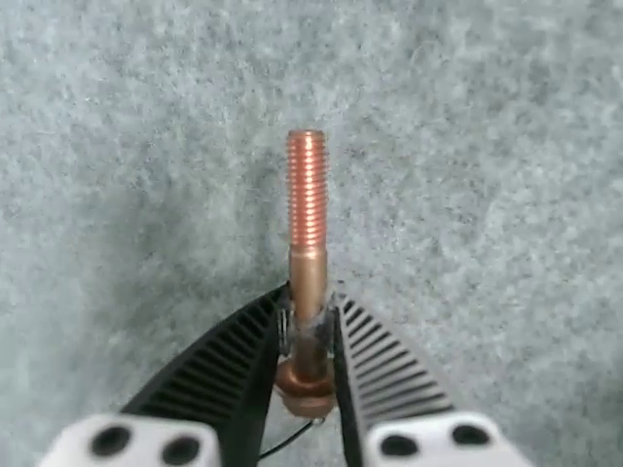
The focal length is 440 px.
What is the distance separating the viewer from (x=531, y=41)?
11.8cm

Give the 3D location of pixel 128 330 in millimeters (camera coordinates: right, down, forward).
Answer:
(-84, 44, 204)

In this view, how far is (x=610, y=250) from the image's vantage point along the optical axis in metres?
0.13

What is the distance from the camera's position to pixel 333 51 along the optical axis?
0.441 ft

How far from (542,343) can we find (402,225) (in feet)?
0.20

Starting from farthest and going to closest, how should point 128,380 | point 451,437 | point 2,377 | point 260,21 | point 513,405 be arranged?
point 2,377 > point 128,380 > point 513,405 > point 260,21 > point 451,437

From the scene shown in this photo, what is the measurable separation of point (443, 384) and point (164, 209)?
0.419 ft

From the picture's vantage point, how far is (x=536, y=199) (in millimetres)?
132

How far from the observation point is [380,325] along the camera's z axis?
10.6 centimetres

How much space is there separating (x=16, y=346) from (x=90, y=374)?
0.158ft

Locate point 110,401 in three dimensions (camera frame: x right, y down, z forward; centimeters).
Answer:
(-10.2, 8.6, 22.7)

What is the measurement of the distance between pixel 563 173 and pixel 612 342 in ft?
0.19

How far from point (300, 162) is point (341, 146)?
0.04 metres

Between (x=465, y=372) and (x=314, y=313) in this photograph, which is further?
(x=465, y=372)

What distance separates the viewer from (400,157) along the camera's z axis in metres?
0.14

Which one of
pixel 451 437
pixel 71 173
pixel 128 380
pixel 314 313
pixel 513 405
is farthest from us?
pixel 128 380

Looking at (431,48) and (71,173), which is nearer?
(431,48)

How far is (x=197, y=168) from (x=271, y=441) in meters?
0.13

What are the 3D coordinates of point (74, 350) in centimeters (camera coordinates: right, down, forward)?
(-11.8, 5.8, 22.2)

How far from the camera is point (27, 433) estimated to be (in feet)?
0.86

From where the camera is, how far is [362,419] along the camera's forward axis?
0.08 metres

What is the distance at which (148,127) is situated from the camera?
163mm
